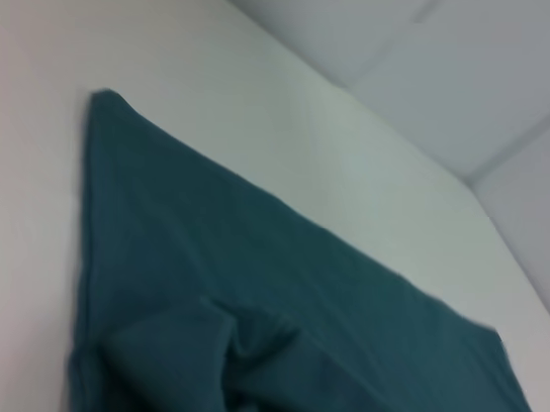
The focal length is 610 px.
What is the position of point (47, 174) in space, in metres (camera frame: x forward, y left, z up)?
(0.347, 0.129, 0.018)

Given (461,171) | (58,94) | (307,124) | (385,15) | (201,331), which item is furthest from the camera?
(461,171)

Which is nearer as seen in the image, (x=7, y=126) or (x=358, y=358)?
(x=7, y=126)

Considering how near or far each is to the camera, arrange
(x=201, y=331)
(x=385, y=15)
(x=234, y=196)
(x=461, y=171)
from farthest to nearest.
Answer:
(x=461, y=171) > (x=385, y=15) > (x=234, y=196) > (x=201, y=331)

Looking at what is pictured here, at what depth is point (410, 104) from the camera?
42.79 inches

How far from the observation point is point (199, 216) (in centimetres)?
43.3

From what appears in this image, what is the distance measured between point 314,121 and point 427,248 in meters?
0.21

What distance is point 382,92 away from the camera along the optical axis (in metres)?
1.06

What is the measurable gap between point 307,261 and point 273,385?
163mm

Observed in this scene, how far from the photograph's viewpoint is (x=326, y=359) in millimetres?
424

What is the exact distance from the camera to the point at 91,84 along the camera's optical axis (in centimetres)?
45.0

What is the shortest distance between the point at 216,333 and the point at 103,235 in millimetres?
84

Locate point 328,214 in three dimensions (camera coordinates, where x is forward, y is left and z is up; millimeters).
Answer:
(611, -53, -9)

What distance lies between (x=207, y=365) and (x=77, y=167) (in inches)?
5.70

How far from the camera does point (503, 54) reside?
1.05m

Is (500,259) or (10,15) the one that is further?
(500,259)

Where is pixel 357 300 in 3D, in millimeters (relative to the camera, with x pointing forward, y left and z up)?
(527, -70, -81)

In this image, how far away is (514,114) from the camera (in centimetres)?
114.5

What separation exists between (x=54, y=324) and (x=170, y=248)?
11.1 centimetres

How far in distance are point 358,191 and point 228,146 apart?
9.12 inches

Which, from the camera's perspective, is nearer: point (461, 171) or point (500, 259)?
point (500, 259)

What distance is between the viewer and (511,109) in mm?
1134

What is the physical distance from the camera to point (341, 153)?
78.4cm
